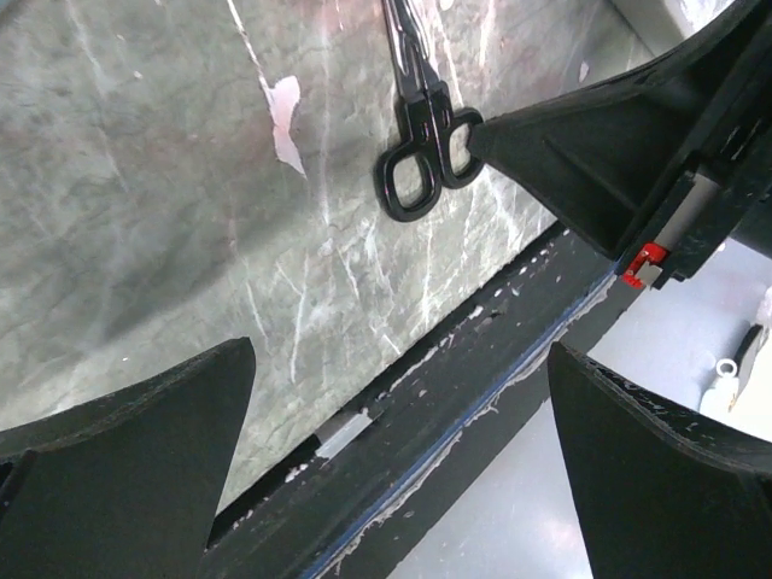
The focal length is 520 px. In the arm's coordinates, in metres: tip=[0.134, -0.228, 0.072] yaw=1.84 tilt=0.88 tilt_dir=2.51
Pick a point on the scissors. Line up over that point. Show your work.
Scissors: pixel (430, 121)
Spot straight below the gripper: (283, 291)
Gap right in the image ≈ 0.070 m
Gap up in the image ≈ 0.058 m
Image right, in the arm's axes = (cos(yaw), sin(yaw)) = (cos(1.84), sin(1.84)) = (-0.266, 0.964)
Image up, in the arm's axes = (-sin(yaw), cos(yaw)) = (-0.964, -0.266)
Move = gap right · image right + gap up · image up = 0.070 · (-0.266, 0.964) + 0.058 · (-0.964, -0.266) = (-0.075, 0.052) m
New position = tip + move = (0.134, -0.228) + (-0.075, 0.052) = (0.059, -0.176) m
Distance to move = √((-0.075)² + 0.052²) = 0.091 m
Already lined up (within 0.02 m)? 0.091 ≥ 0.02, so no
